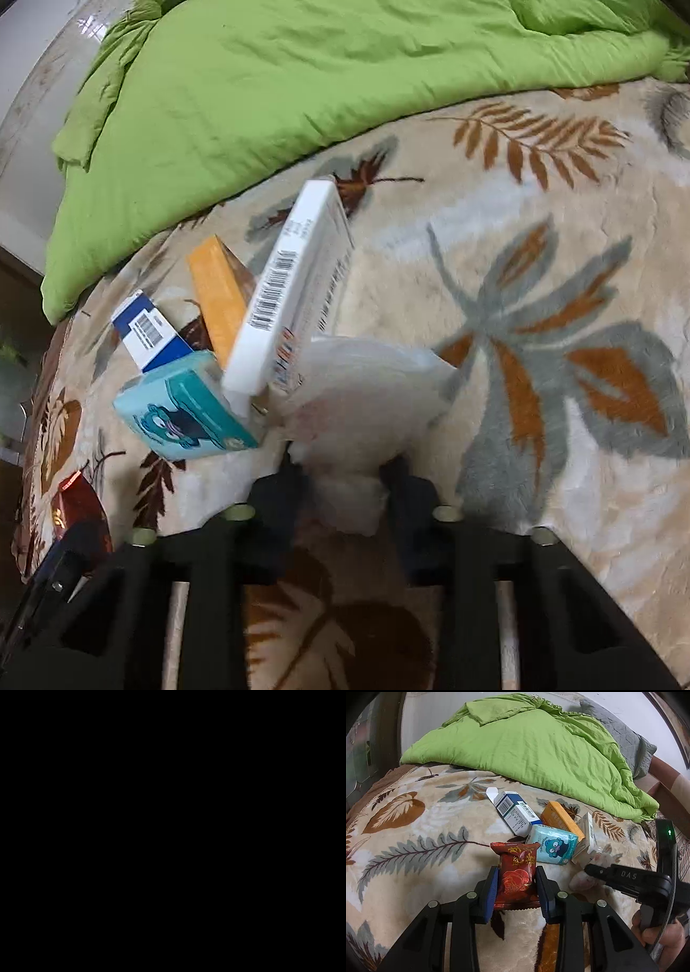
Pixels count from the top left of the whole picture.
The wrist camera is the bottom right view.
- What distance separates the orange box at (561, 819) from the rumpled green quilt at (528, 746)?
- 304 mm
- how wide is the light blue tissue pack at (552, 847), more than 99 mm?
- no
- Taking depth into account, what's the distance between the light blue tissue pack at (552, 847) and the leaf-patterned blanket at (409, 842)?
- 223 mm
